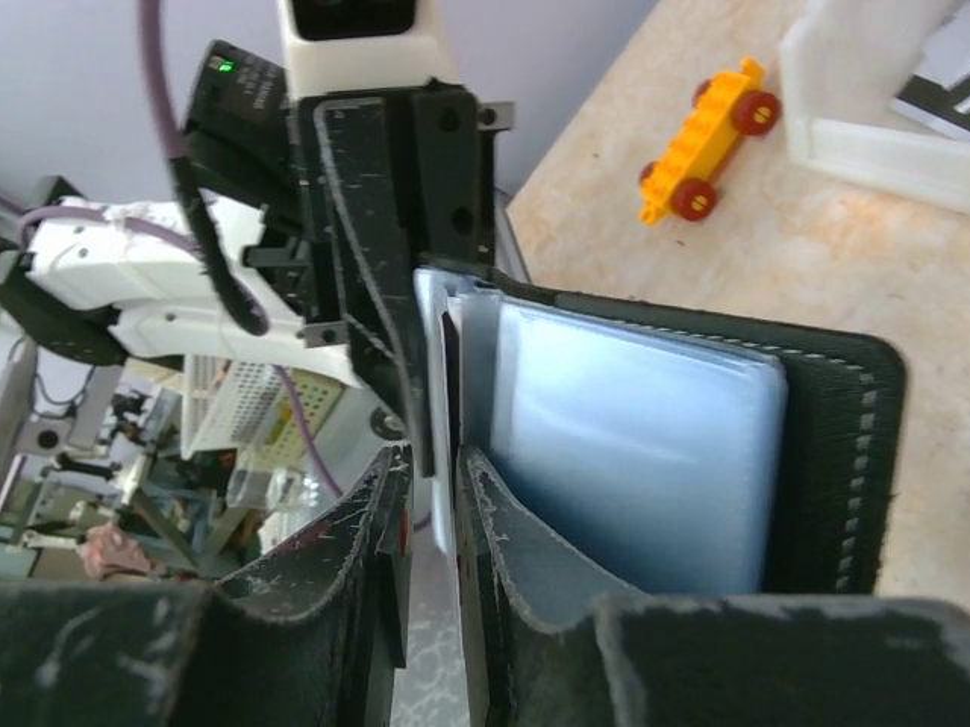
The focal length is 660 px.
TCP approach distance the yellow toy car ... 12.5 inches
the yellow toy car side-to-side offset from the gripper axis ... Right: 7.5 inches
